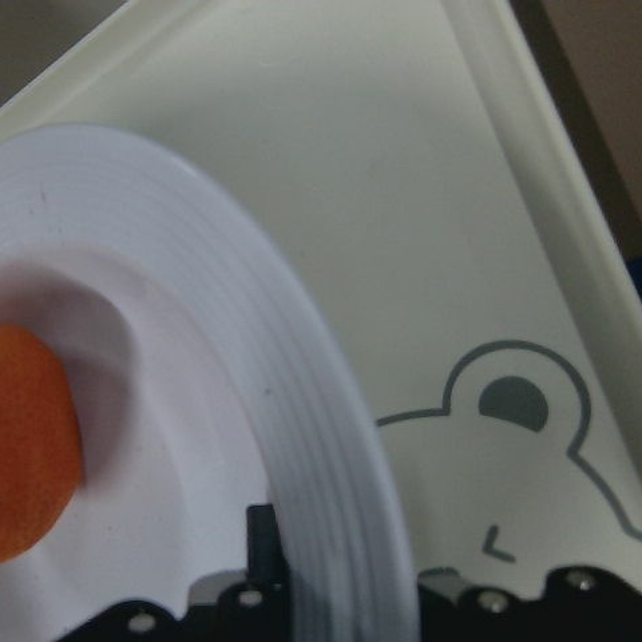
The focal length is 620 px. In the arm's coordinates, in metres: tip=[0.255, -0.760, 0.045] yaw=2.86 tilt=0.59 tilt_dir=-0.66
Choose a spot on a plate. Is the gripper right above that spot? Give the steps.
Plate: pixel (218, 401)
Spot straight below the gripper: (286, 544)
Gap right in the picture ~ -0.018 m
Gap up in the picture ~ 0.037 m
Picture right, in the arm's axes = (cos(yaw), sin(yaw)) = (cos(2.86), sin(2.86)) = (-0.961, 0.278)
Picture up, in the arm's axes = (-sin(yaw), cos(yaw)) = (-0.278, -0.961)
Move = gap right * picture right + gap up * picture up = -0.018 * (-0.961, 0.278) + 0.037 * (-0.278, -0.961) = (0.007, -0.041) m
Goal = tip + move = (0.255, -0.760) + (0.007, -0.041) = (0.262, -0.801) m
Distance to move = sqrt(0.007**2 + (-0.041)**2) = 0.042 m
Lined up (within 0.02 m)? 0.042 >= 0.02, so no
